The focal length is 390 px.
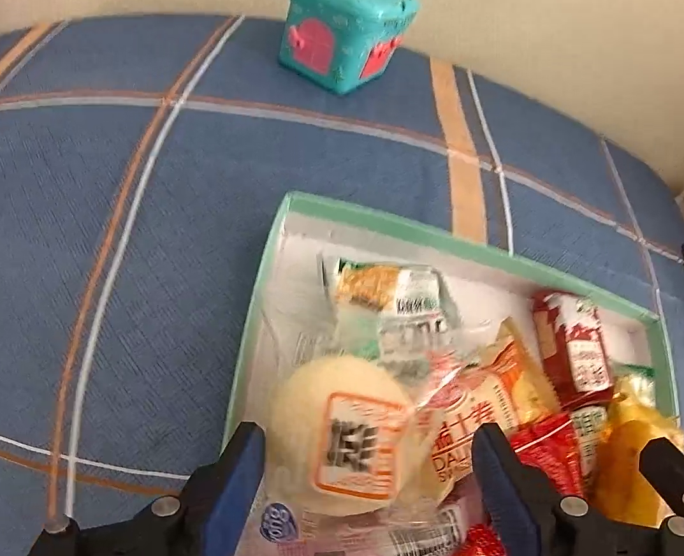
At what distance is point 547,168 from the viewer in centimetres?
30.7

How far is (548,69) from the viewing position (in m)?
0.363

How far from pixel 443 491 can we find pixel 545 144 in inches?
13.10

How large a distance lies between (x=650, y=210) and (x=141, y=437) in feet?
1.746

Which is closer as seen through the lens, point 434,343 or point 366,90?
point 434,343

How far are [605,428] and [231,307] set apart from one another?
20.6 centimetres

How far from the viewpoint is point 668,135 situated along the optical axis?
0.392 m

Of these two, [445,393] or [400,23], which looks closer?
[445,393]

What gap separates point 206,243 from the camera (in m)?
0.193

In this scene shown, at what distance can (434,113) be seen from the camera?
0.293 metres

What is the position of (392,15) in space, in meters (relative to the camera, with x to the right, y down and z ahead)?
(0.031, -0.181, 0.223)

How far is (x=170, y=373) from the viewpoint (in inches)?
6.34

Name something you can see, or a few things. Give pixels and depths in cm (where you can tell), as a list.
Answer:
- blue bedspread (18, 274)
- teal cube (345, 38): 23.3 cm
- pale cream bun (343, 444): 11.3 cm

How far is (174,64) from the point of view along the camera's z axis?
25.2 cm

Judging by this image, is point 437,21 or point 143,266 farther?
point 437,21

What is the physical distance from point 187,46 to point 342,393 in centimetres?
30.2

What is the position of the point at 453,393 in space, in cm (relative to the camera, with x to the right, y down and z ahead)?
(4.5, 4.6, 14.7)

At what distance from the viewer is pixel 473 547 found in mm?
118
